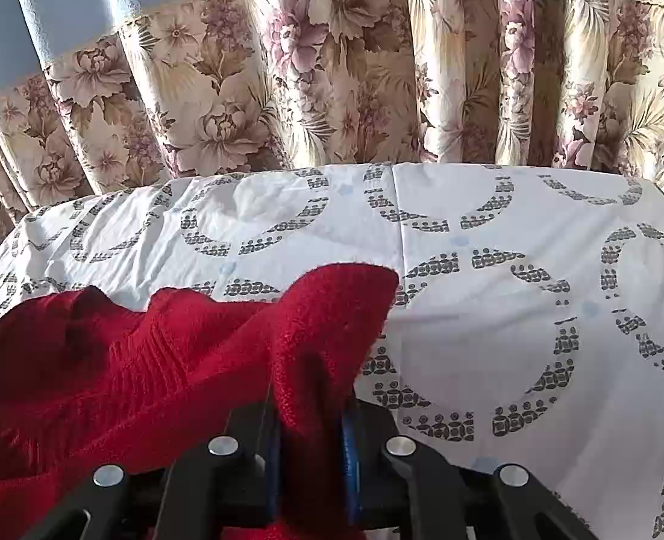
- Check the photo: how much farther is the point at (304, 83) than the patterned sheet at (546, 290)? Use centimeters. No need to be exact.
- 20 cm.
